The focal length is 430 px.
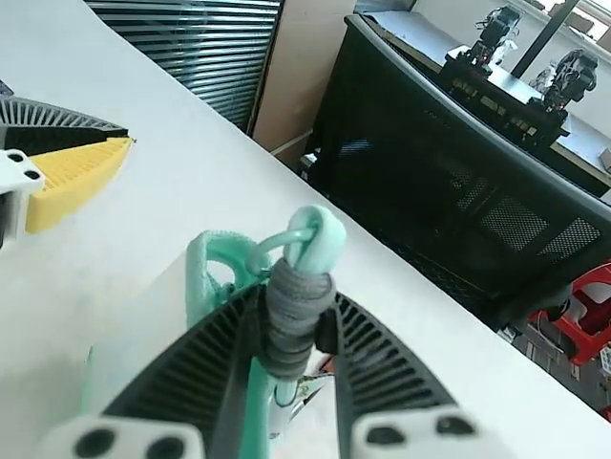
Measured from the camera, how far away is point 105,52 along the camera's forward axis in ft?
1.87

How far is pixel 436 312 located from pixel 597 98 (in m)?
1.80

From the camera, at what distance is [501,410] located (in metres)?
0.47

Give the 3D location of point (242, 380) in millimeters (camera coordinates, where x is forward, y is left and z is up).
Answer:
(103, 17, -36)

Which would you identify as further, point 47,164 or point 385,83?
point 385,83

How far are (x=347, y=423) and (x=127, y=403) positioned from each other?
0.04 metres

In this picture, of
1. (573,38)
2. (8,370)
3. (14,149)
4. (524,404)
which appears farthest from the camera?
(573,38)

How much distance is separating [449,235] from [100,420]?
0.69m

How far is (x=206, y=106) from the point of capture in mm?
584

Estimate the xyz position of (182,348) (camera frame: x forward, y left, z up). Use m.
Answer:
(0.102, 0.031, -0.028)

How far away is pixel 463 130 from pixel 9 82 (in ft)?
1.81

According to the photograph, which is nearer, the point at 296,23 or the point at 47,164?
the point at 47,164

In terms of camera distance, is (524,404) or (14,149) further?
(524,404)

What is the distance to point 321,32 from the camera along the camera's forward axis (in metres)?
1.20

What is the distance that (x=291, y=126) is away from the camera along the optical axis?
1447 mm

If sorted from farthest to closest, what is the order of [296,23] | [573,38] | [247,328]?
[573,38] > [296,23] > [247,328]

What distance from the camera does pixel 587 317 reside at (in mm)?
1812

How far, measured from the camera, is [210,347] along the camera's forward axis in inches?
4.08

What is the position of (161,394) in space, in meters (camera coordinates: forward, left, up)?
(0.087, 0.031, -0.033)

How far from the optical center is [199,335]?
0.11 metres

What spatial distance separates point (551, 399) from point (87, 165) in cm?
54.7

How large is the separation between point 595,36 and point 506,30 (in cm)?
107.4

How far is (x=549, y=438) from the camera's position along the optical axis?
476mm
